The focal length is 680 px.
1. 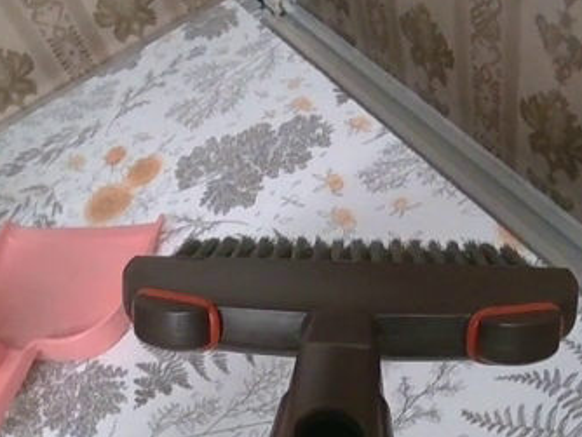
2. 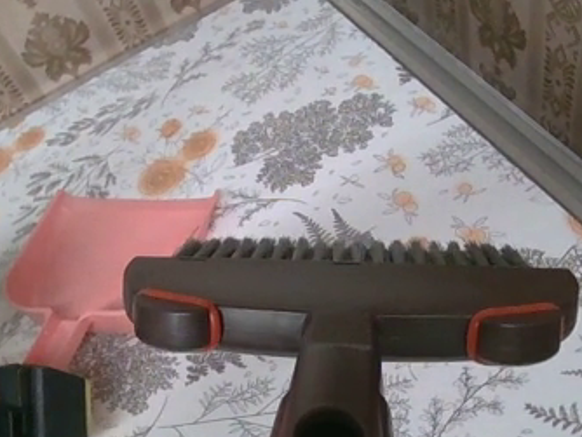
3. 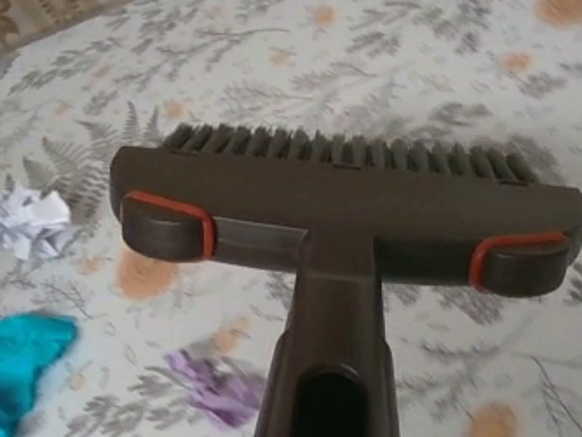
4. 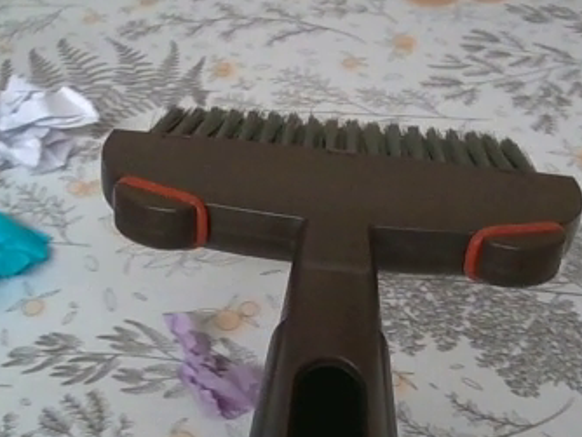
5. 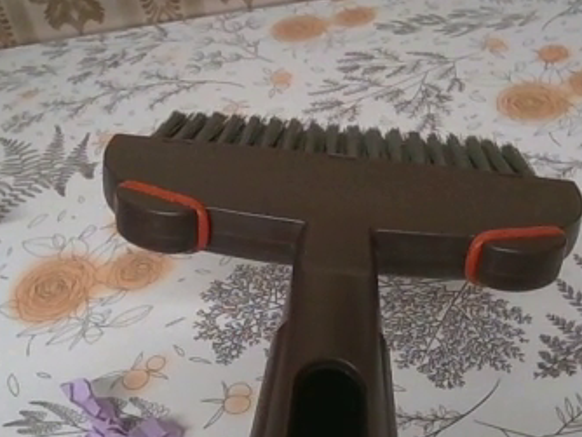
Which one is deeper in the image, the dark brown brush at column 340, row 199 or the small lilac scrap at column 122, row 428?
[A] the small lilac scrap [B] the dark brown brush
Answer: [A]
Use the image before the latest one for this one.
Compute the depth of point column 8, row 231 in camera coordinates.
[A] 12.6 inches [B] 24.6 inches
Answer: [A]
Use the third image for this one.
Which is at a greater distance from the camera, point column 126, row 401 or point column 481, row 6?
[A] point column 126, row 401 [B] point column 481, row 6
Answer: [B]
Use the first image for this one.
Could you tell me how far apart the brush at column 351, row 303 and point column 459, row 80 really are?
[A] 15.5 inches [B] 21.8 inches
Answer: [A]
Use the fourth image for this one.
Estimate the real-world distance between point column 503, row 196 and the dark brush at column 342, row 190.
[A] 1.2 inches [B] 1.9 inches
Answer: [B]
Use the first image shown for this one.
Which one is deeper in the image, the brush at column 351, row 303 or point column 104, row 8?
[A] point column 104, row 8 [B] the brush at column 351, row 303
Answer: [A]
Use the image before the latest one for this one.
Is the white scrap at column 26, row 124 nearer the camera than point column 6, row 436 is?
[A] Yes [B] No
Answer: [B]
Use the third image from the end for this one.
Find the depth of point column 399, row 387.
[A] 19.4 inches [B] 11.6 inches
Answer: [B]
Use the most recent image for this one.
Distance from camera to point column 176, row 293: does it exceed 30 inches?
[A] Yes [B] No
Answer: [B]
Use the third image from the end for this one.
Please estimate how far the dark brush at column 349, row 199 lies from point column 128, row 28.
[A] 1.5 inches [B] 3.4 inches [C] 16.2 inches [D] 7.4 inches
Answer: [C]
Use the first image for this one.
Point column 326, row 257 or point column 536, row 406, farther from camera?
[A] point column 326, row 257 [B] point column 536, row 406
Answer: [B]
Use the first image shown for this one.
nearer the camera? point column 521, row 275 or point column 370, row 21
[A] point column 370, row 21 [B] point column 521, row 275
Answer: [B]
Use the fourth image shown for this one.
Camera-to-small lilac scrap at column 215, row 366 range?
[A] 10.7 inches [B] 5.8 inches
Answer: [A]
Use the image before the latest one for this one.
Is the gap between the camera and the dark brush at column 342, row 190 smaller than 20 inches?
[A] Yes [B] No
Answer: [A]
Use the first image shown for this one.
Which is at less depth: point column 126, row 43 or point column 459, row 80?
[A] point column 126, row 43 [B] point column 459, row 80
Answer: [B]
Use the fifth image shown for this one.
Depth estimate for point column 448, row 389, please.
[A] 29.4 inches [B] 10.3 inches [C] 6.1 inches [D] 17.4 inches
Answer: [B]
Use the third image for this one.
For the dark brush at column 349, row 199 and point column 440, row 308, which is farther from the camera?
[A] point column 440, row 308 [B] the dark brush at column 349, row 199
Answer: [A]
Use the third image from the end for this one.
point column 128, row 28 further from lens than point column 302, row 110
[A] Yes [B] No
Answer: [A]
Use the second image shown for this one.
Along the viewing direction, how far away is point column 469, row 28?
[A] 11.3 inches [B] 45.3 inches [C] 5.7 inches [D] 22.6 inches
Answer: [D]
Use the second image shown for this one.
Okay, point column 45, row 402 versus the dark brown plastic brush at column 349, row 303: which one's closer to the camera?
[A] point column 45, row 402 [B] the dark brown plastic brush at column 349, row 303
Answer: [B]
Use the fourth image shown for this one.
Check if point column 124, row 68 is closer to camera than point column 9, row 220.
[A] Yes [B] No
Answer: [B]
